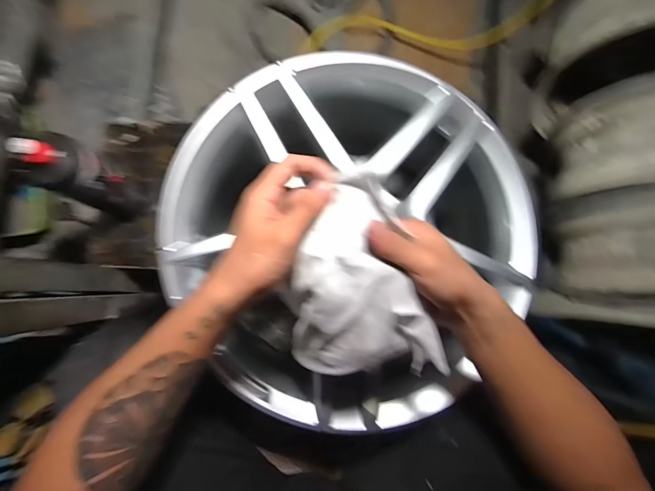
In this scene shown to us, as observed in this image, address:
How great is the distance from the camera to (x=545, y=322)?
2.408 feet

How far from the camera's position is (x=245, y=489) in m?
0.522

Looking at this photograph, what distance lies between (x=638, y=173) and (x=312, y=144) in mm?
518

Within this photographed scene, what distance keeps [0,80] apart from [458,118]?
787mm

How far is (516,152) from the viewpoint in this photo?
96.2 centimetres

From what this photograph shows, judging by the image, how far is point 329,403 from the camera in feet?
1.496

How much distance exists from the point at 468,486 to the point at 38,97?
1.202 metres

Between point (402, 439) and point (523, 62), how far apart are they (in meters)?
0.937

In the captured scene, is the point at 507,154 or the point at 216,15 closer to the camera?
the point at 507,154

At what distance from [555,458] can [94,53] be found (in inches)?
48.26

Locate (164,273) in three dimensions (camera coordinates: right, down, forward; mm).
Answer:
(-209, 36, 440)

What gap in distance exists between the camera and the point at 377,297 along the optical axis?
314mm

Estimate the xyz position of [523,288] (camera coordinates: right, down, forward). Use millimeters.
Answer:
(274, 60, 479)

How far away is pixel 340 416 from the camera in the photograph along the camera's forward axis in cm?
45.0

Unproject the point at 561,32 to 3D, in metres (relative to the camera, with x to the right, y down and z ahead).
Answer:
(0.509, -0.465, 0.745)

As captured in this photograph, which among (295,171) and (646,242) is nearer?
(295,171)

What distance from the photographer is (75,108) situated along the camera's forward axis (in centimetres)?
88.7

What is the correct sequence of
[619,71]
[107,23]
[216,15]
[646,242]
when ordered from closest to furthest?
[646,242] < [619,71] < [107,23] < [216,15]

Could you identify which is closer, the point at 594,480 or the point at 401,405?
the point at 594,480

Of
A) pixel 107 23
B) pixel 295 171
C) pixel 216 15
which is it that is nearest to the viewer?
pixel 295 171

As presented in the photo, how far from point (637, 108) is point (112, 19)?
1.176m

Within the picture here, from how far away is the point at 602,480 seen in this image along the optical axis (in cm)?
30.5

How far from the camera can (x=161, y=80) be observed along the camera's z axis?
911 mm
